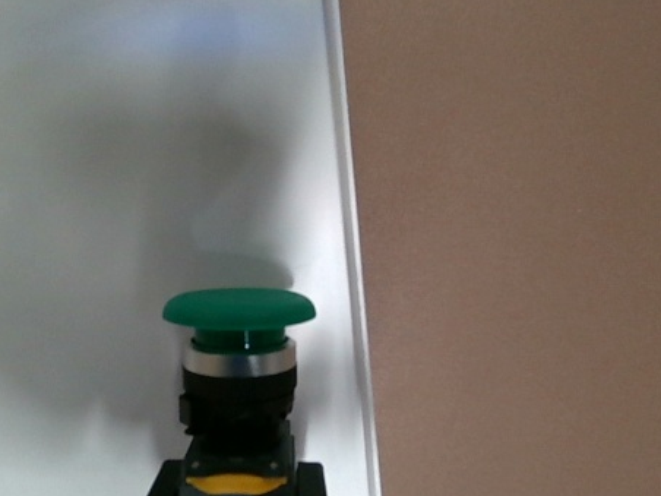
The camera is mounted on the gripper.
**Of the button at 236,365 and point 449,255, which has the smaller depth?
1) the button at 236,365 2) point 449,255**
1

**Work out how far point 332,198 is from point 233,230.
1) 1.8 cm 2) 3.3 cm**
2

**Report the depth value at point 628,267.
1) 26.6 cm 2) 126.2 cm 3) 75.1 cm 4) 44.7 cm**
1

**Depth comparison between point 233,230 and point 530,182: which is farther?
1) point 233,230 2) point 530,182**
2

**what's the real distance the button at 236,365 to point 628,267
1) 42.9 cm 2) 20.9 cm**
2

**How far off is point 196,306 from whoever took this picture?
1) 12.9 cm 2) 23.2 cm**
1

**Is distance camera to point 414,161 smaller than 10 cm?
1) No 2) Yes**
1

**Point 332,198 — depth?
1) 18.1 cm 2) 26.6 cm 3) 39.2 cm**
1

